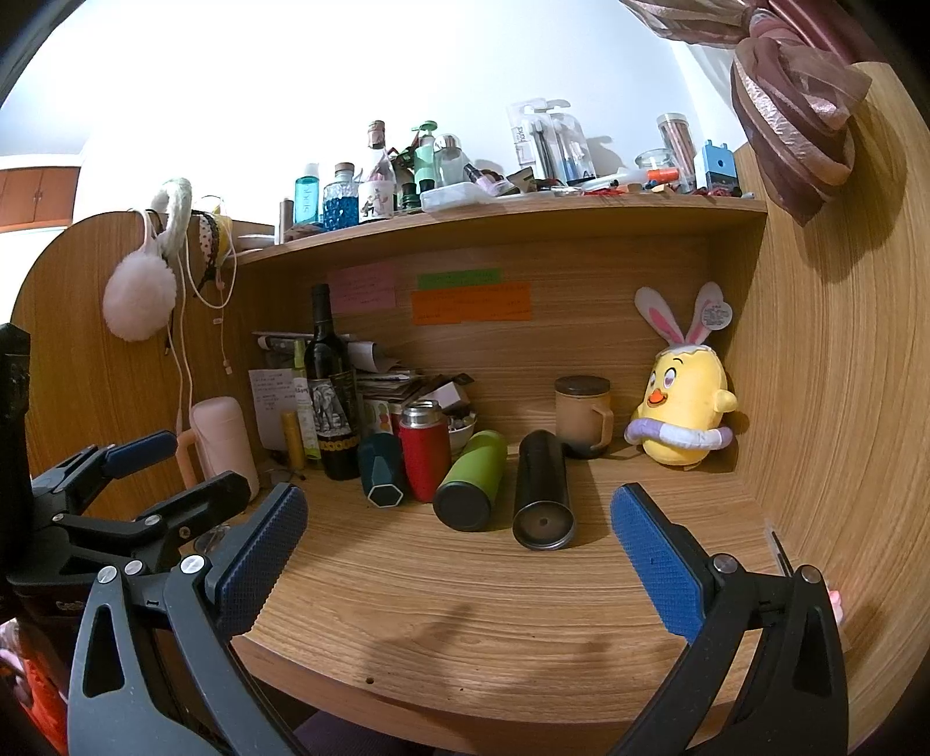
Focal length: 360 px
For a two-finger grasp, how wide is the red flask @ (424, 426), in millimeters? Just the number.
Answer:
60
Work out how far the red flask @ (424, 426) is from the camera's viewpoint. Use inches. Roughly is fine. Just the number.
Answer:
17
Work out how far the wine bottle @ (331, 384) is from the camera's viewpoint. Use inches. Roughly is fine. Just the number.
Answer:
19
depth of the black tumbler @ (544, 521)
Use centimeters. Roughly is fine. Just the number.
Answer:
34
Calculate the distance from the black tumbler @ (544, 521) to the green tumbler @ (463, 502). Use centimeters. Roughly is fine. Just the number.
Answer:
9
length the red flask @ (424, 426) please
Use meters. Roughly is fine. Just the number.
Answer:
0.13
